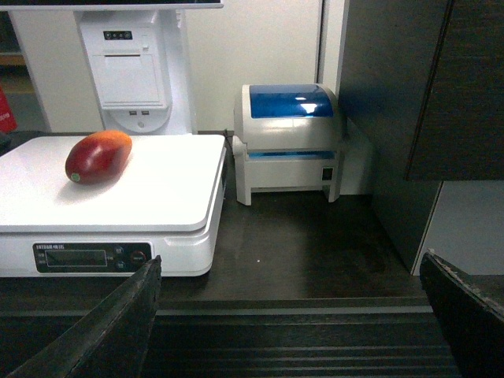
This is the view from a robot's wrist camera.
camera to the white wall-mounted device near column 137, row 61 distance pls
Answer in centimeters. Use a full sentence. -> The range from the camera to the white wall-mounted device near column 137, row 61 is 54.9 cm.
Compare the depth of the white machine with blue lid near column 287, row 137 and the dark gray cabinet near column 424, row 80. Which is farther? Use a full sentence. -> Of the white machine with blue lid near column 287, row 137 and the dark gray cabinet near column 424, row 80, the one with the larger depth is the white machine with blue lid.
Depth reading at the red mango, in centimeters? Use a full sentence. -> The estimated depth of the red mango from the camera is 39.1 cm.
